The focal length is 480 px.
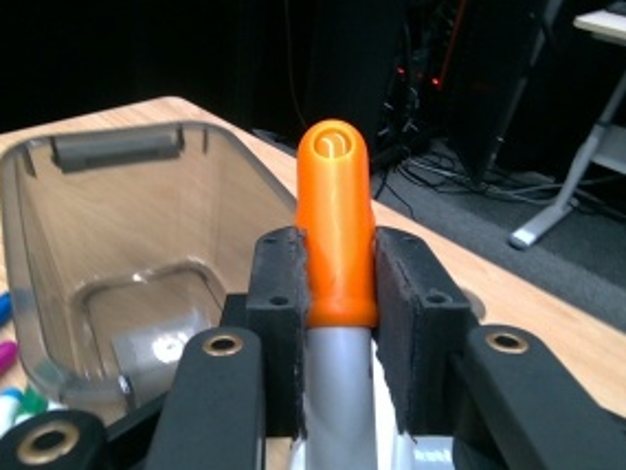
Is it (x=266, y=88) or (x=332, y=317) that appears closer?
(x=332, y=317)

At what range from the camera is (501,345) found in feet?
0.237

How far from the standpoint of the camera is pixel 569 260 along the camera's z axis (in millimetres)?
1707

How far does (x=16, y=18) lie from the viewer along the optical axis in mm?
1163

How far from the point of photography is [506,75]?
179.4cm

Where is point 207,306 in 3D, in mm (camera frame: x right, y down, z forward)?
(-88, 60, 397)

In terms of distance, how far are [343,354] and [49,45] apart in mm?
1462

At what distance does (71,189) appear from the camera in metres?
0.356

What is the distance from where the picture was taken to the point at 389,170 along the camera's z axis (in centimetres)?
206.0

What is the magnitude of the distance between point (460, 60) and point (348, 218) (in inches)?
87.65

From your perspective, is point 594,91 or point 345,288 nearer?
point 345,288

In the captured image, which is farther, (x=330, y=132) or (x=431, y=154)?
(x=431, y=154)

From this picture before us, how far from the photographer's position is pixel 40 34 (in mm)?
1225

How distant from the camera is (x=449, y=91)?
7.076 feet

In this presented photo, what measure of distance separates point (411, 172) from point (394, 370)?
6.812 feet

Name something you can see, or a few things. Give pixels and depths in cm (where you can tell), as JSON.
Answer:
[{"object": "orange-capped marker", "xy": [334, 227], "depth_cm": 10.7}, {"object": "clear plastic container", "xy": [130, 266]}]

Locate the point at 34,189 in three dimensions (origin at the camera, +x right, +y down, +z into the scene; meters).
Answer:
(-0.197, -0.032, 0.329)

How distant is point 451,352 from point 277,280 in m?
0.030
